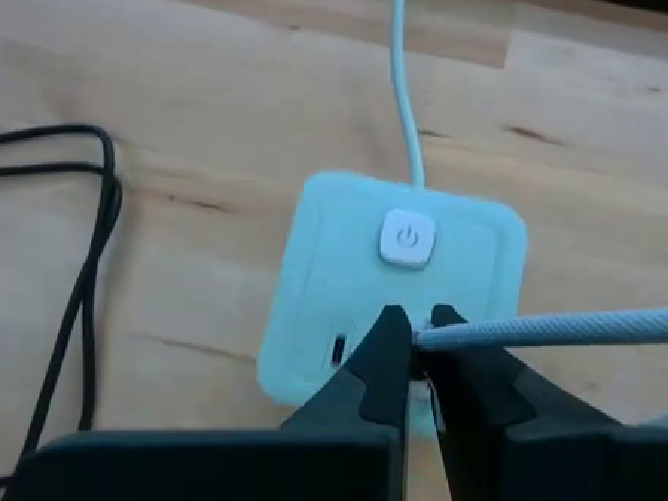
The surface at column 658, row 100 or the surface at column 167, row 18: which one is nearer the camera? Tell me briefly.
Should be the surface at column 658, row 100.

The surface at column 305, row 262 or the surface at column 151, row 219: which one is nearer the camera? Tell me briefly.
Should be the surface at column 305, row 262.

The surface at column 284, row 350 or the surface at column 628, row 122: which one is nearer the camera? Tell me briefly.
Should be the surface at column 284, row 350.

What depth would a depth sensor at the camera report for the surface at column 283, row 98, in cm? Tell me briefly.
It's 24.5 cm away.

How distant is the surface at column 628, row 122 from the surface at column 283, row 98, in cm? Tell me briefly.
roughly 17.1 cm

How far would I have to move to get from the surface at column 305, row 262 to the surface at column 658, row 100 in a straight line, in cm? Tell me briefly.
approx 20.5 cm

